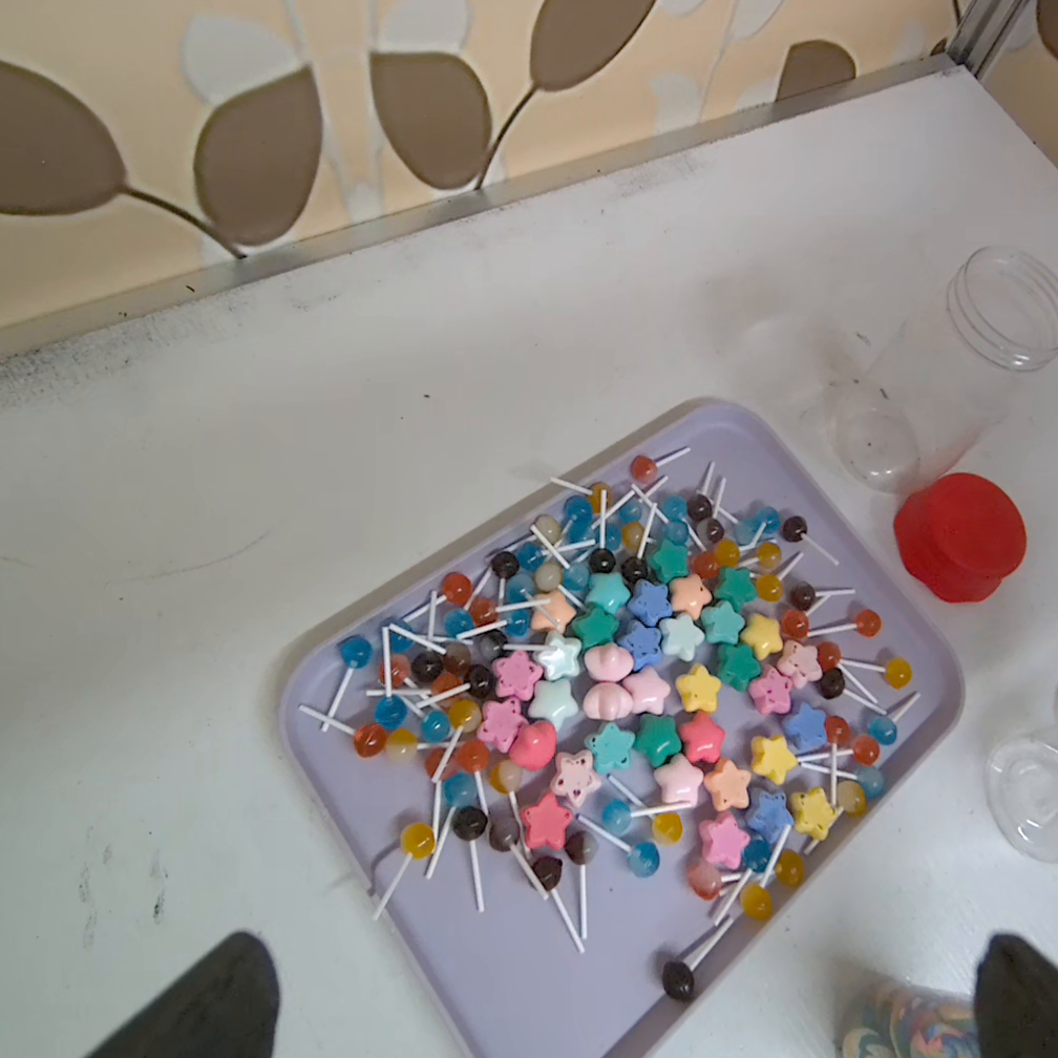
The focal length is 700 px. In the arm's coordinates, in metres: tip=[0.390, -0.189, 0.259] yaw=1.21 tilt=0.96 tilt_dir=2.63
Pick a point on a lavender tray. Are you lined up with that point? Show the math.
Lavender tray: pixel (557, 1015)
Going straight down, the gripper lands at: (511, 962)
Gap right in the image ≈ 0.021 m
Gap up in the image ≈ -0.019 m
Image right, in the arm's axes = (cos(yaw), sin(yaw)) = (cos(1.21), sin(1.21)) = (0.353, 0.936)
Image up, in the arm's axes = (-sin(yaw), cos(yaw)) = (-0.936, 0.353)
Move = gap right × image right + gap up × image up = 0.021 × (0.353, 0.936) + (-0.019) × (-0.936, 0.353) = (0.025, 0.013) m
Target = tip + move = (0.390, -0.189) + (0.025, 0.013) = (0.415, -0.176) m
Length of the move = √(0.025² + 0.013²) = 0.028 m
Lined up (within 0.02 m)? 0.028 ≥ 0.02, so no
